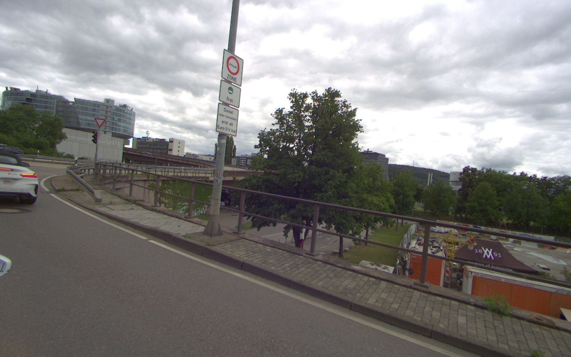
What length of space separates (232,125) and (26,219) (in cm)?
491

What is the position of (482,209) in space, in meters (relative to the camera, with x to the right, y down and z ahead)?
(43.15, 4.89, 64.82)

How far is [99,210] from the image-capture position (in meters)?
8.50

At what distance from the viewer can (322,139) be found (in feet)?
69.9

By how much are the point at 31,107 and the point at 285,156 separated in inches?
3496

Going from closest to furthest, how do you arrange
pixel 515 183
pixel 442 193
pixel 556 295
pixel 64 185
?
pixel 64 185, pixel 556 295, pixel 442 193, pixel 515 183

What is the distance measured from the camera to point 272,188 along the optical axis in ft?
67.3

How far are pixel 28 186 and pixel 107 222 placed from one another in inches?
83.0

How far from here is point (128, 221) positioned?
7316 mm

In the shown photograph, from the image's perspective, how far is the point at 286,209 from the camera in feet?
66.3

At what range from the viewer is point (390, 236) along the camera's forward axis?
151 feet

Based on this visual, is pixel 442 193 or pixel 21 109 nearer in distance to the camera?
pixel 442 193

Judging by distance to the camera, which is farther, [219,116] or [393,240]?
[393,240]

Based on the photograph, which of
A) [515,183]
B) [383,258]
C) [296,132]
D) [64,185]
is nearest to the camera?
[64,185]

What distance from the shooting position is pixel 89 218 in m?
7.44

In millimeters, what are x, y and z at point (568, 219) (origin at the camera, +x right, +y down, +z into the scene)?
(55742, 6312, 58112)

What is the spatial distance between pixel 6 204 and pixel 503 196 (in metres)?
92.3

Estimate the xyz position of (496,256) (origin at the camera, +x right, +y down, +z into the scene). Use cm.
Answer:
(1607, 513, 2244)

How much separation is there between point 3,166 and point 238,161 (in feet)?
220

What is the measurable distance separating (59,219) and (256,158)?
1573 centimetres

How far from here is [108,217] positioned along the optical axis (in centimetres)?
785

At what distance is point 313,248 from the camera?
110 feet

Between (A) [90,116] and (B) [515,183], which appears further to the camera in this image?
(B) [515,183]
